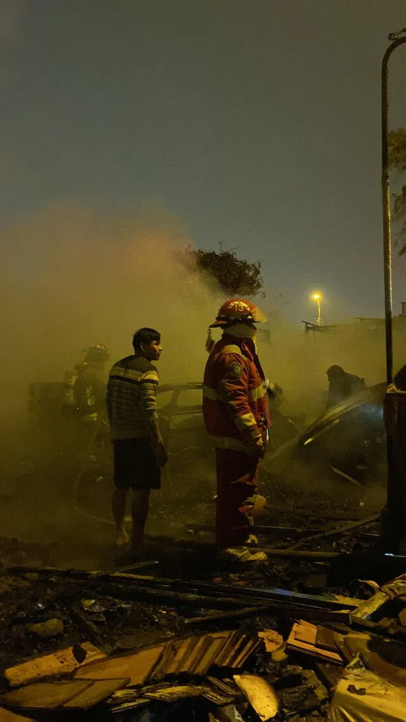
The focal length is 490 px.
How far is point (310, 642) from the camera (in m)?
2.34
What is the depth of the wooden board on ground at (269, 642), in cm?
247.9
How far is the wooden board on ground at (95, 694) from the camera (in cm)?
200.6
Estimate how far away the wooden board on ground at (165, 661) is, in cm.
226.0
